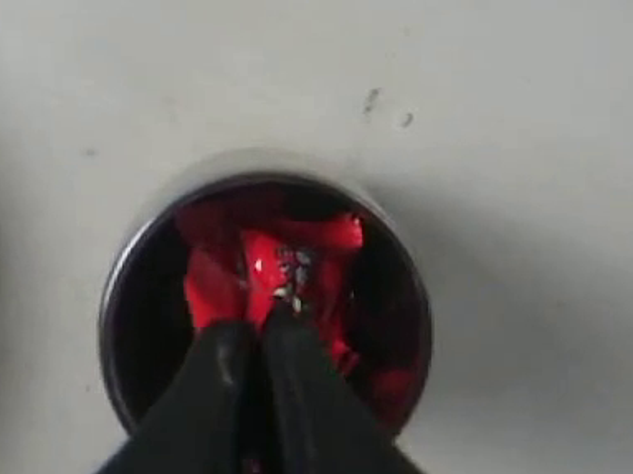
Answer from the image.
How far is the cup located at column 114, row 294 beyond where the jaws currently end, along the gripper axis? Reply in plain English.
The approach depth from the fingertips to the cup located at column 114, row 294 is about 4.1 cm.
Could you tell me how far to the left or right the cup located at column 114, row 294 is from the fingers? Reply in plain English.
To be in line with the cup located at column 114, row 294, the fingertips should slide 2.9 cm left.
